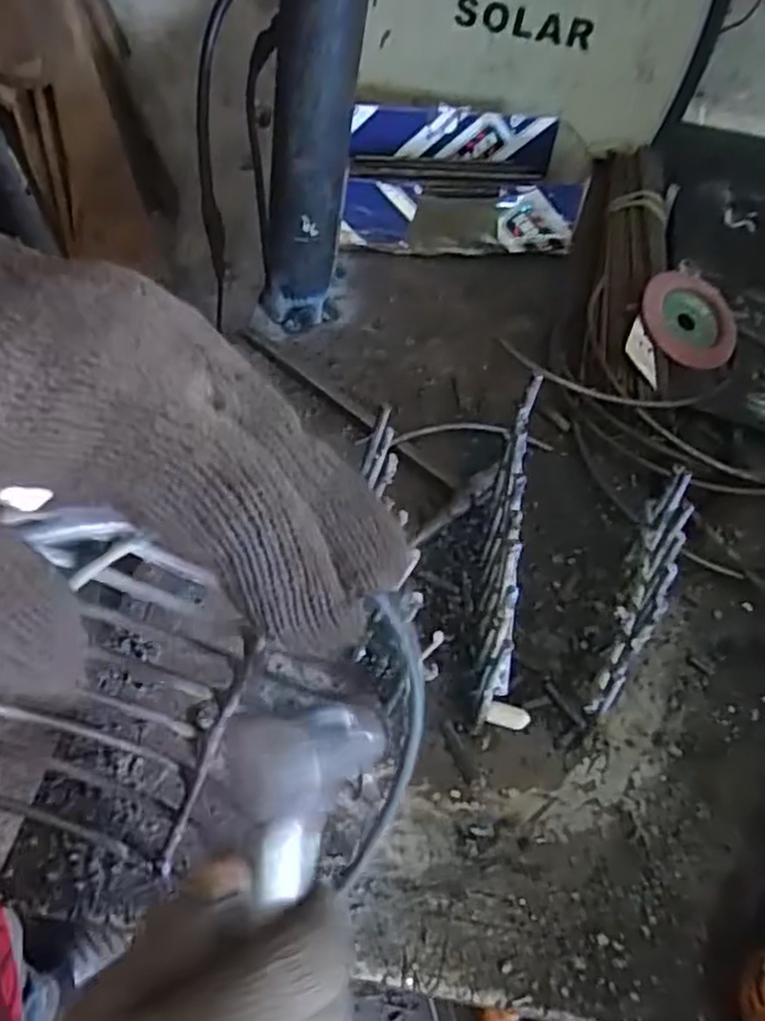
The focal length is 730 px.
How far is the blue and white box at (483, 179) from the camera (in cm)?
66.4
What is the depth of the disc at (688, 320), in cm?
57.6
